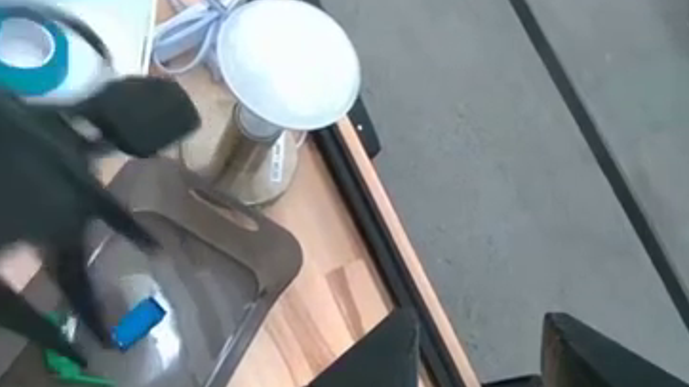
Operator: Tell me if the grey tray at (139,342) is beyond 20 centimetres from the camera. True or false?
Robot: true
Operator: Does point (431,210) appear closer to the camera than point (634,121) in this picture? True or false?
Robot: true
Operator: What depth would a depth sensor at the camera report for point (551,126) (centimeters)? Reply in plain English.
Robot: It's 203 centimetres away.
Operator: From this vantage point, how far off is point (0,183) (centimeters)? Reply in plain English.
Robot: Estimated at 22 centimetres.
Operator: Guess how far point (455,256) is from the lens. In centimeters, please. Reply in plain English.
Robot: I'd estimate 169 centimetres.
